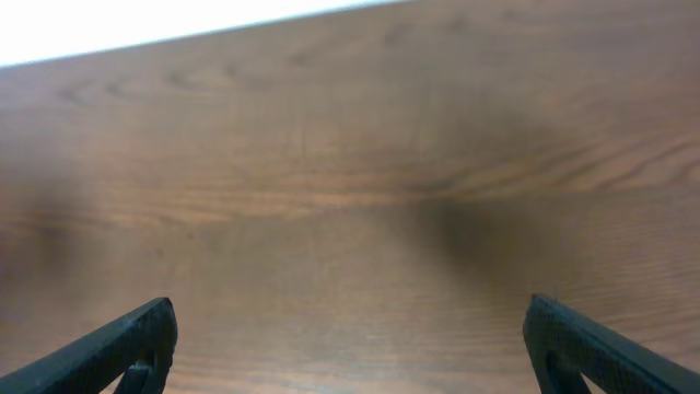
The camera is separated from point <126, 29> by 585 millimeters.
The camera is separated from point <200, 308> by 364 millimeters.
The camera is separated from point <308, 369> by 322 millimeters.
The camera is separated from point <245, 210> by 406 millimeters.
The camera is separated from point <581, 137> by 375 millimeters.
